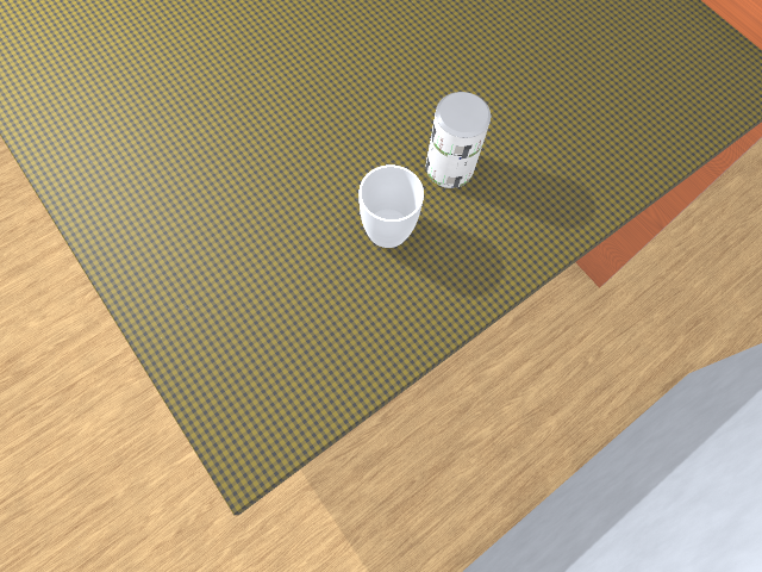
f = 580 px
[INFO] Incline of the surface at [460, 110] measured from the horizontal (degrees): 0
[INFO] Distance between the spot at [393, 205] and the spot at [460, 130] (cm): 13.6
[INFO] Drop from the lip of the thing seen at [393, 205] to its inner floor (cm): 8.7
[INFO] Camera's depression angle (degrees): 69
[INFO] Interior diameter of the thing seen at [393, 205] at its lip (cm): 7.1
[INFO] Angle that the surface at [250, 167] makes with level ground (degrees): 0
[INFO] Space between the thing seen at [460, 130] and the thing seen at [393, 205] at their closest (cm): 5.6
